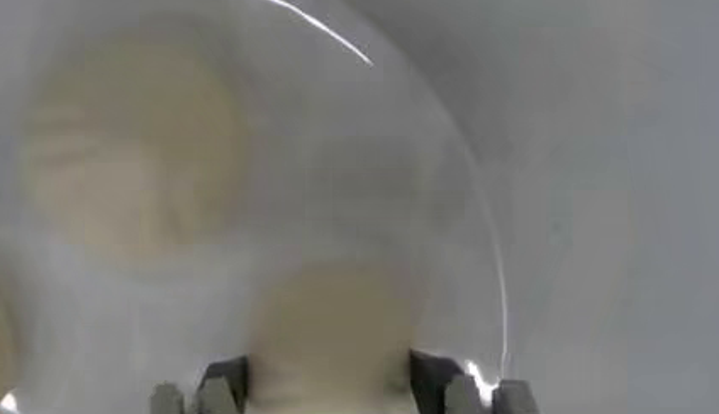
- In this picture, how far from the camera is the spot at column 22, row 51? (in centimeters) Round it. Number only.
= 20
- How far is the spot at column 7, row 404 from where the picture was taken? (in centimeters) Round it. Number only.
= 20
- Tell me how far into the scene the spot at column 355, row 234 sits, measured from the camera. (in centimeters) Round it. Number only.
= 24
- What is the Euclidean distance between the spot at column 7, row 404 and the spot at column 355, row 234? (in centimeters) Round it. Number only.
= 15
